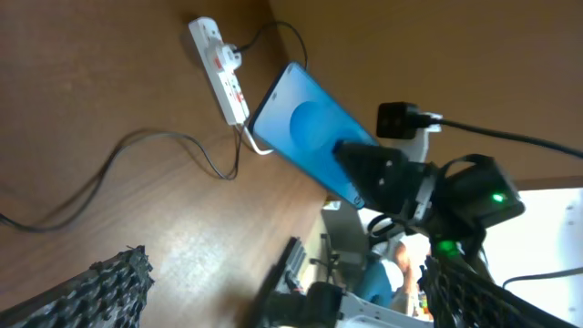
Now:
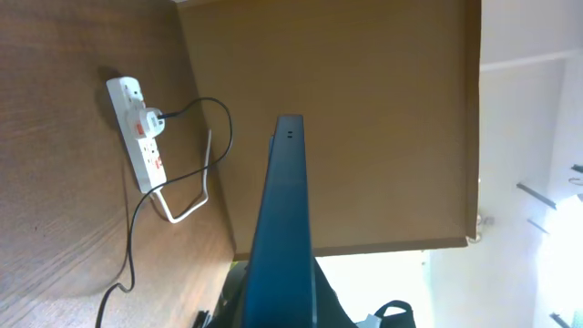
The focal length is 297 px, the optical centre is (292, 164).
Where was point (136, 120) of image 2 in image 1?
[214, 55]
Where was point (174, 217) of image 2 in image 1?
[260, 149]
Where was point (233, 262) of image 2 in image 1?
[326, 202]
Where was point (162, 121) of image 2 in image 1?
[238, 55]
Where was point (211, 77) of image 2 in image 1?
[290, 18]
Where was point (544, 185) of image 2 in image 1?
out of view
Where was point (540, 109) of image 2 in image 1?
out of view
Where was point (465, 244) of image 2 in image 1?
out of view
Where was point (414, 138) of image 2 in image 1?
[536, 47]
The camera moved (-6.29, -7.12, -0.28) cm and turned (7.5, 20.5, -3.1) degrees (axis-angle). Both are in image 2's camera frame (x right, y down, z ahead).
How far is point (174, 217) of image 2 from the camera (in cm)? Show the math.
In image 1: (260, 149)
Lens distortion: small
Corrected for the turn = (260, 149) rotated by (-7.5, -20.5, 3.1) degrees = (143, 184)
Disparity in y = 184 - 217 = -33 px
Pixels from centre = 184 - 164 = 20 px
Depth = (focal length * move down - pixels from centre * move ahead) / disparity = (297 * (-7.12) - 20 * (-0.28)) / (-33) = (-2114.64 - (-5.6)) / (-33) = -2109.04 / (-33) = 63.9 cm
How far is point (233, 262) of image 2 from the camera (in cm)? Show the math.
In image 1: (326, 202)
Lens distortion: small
Corrected for the turn = (326, 202) rotated by (-7.5, -20.5, 3.1) degrees = (214, 243)
Disparity in x = 214 - 233 = -19 px
Pixels from centre = 214 - 292 = -78 px
Depth = (focal length * move right - pixels from centre * move ahead) / disparity = (297 * (-6.29) - (-78) * (-0.28)) / (-19) = (-1868.13 - 21.84) / (-19) = -1889.97 / (-19) = 99.5 cm
